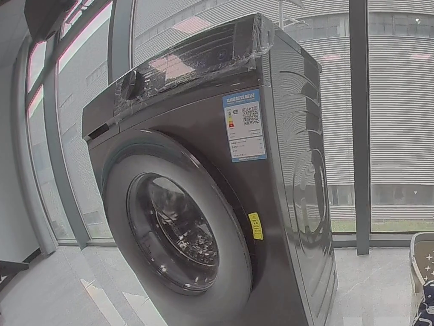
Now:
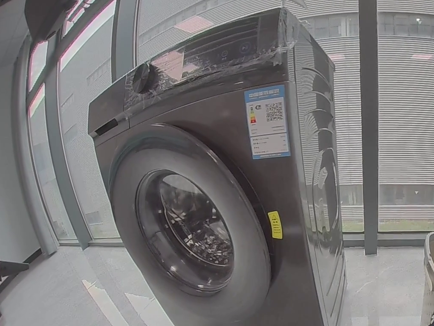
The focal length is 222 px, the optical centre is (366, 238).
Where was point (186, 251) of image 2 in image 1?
[177, 251]
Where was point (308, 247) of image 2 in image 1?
[288, 247]
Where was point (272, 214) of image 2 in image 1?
[252, 216]
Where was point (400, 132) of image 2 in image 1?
[396, 132]
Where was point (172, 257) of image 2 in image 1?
[162, 256]
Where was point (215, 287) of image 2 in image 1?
[201, 287]
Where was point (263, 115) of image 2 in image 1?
[240, 120]
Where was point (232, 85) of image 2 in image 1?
[212, 90]
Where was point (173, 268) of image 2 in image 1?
[163, 268]
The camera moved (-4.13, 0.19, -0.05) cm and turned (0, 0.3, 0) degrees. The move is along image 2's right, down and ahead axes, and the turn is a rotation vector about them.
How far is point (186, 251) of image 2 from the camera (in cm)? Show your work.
Match in image 1: (177, 251)
Lens distortion: too large to triangulate
Depth by eye ≈ 52.6 cm
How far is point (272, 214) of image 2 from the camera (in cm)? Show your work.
Match in image 1: (252, 216)
Lens distortion: too large to triangulate
Depth by eye ≈ 37.8 cm
